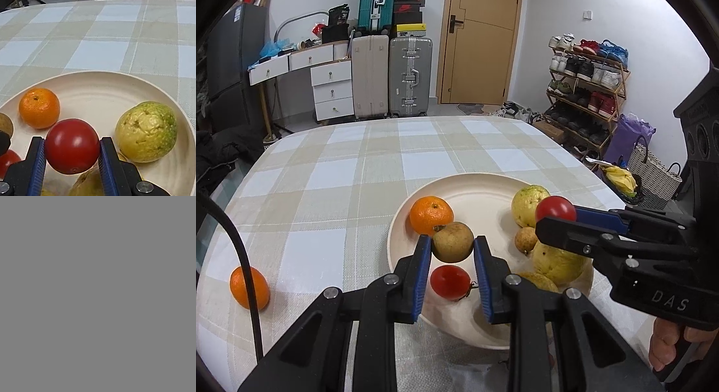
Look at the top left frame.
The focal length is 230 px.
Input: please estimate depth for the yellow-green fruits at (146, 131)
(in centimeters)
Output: 15.9cm
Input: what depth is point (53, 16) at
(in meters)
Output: 0.464m
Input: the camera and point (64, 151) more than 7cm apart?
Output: yes
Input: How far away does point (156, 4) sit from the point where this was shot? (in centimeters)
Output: 42.9cm
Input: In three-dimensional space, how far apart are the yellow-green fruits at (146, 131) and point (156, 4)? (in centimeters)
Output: 35.5cm
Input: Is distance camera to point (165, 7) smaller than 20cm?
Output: no
